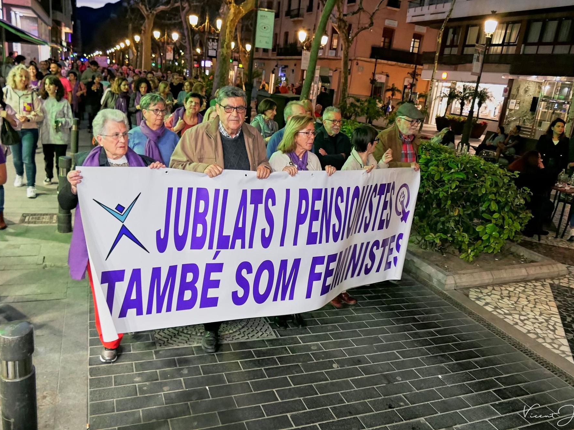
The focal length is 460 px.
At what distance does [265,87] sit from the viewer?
2730cm

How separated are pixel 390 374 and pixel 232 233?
1.78 m

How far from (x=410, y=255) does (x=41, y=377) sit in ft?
15.3

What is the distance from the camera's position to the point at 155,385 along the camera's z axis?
3.37m

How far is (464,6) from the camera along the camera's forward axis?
30590 millimetres

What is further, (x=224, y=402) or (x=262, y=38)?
(x=262, y=38)

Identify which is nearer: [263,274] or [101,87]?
[263,274]

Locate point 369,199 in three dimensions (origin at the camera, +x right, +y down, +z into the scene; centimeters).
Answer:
(79, -15, 441)

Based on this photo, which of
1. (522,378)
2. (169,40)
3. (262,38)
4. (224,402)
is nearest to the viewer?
(224,402)

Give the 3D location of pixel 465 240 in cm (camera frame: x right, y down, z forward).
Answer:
(237, 34, 608)

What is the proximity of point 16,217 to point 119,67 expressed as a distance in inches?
1539

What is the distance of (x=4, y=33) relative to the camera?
65.1ft

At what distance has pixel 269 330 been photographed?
4.34 m

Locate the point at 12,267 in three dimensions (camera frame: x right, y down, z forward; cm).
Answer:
(-296, 56, 490)

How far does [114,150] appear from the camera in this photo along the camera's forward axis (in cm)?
333

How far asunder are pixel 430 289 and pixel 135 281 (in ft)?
12.4

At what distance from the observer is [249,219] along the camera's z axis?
3.63 meters

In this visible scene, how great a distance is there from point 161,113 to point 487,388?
3844mm

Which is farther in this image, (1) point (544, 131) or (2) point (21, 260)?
(1) point (544, 131)

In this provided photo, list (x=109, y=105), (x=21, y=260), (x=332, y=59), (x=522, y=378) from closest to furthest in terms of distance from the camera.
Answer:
1. (x=522, y=378)
2. (x=21, y=260)
3. (x=109, y=105)
4. (x=332, y=59)

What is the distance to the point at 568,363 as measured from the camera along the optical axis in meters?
4.35

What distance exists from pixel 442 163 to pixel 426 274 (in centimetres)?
155

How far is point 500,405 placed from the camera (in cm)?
361
